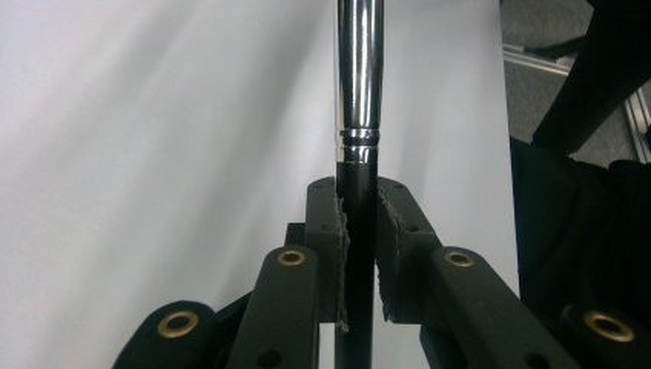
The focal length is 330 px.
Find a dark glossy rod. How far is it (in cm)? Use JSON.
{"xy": [355, 46], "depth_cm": 7.8}
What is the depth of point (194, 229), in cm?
16.3
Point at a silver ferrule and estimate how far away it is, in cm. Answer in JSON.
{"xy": [355, 134], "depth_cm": 8.4}
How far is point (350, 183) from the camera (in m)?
0.088
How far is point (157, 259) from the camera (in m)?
0.155
